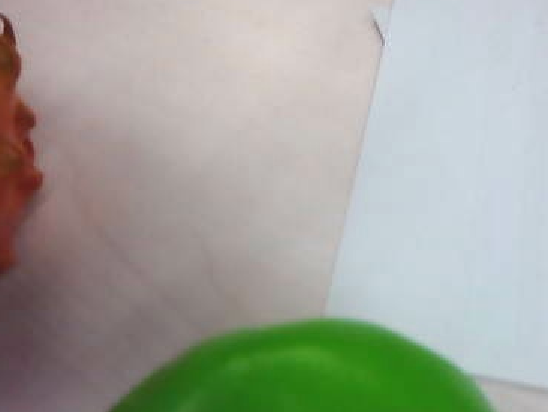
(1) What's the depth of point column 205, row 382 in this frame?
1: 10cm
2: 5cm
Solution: 1: 10cm
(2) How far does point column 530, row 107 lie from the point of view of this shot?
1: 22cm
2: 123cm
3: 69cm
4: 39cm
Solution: 1: 22cm
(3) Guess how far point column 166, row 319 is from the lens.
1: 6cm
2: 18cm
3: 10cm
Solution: 2: 18cm
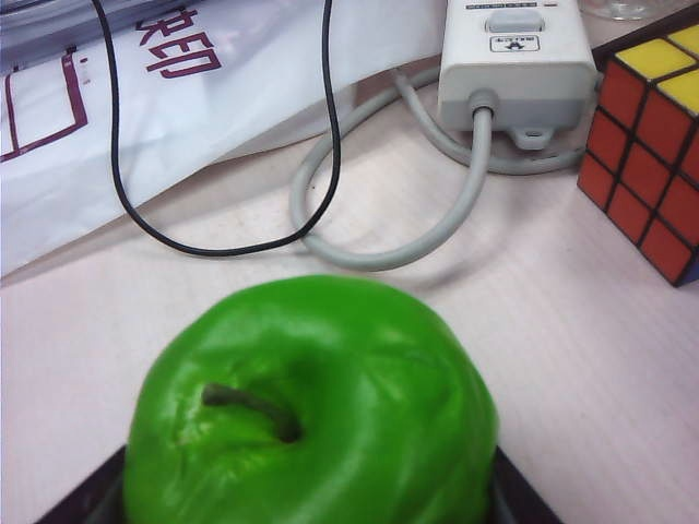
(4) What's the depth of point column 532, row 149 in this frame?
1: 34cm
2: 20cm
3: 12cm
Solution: 2: 20cm
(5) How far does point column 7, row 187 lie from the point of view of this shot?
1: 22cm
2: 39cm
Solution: 1: 22cm
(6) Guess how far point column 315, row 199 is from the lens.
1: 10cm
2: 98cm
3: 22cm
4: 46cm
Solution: 3: 22cm
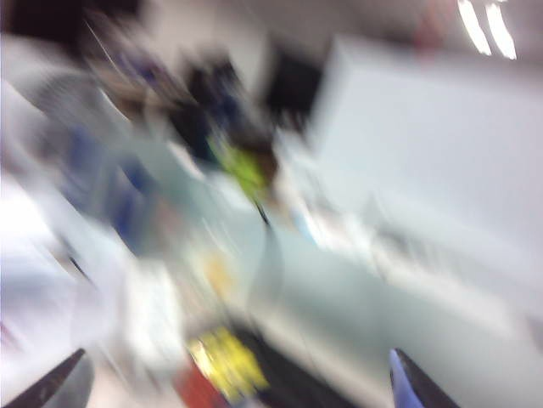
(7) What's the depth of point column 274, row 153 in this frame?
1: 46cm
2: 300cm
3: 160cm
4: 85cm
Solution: 4: 85cm
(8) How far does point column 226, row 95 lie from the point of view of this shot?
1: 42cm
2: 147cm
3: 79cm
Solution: 3: 79cm
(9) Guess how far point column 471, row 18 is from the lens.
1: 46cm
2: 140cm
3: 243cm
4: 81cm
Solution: 4: 81cm
